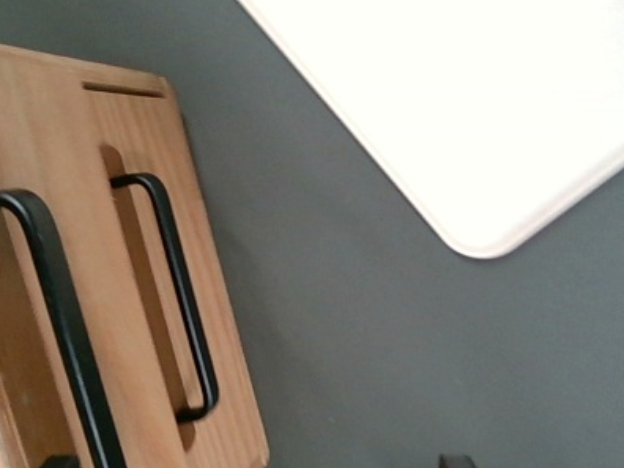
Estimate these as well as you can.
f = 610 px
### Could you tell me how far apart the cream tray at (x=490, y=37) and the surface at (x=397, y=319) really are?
22.2 cm

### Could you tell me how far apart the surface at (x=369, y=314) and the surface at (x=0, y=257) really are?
30.9 cm

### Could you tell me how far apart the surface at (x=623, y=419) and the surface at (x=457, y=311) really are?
14.7 cm

